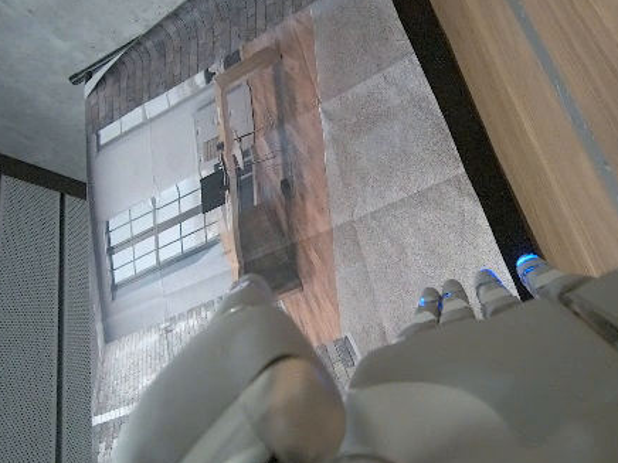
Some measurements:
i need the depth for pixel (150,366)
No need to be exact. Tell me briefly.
Maybe 64cm.
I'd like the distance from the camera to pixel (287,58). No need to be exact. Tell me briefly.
Around 68cm.
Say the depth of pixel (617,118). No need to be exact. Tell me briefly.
Roughly 18cm from the viewpoint.
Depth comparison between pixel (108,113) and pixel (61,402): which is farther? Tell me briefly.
Probably pixel (61,402).
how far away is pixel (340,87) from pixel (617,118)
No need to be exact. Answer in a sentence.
The distance is about 48cm.
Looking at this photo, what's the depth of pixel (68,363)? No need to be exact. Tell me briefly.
132cm, roughly.
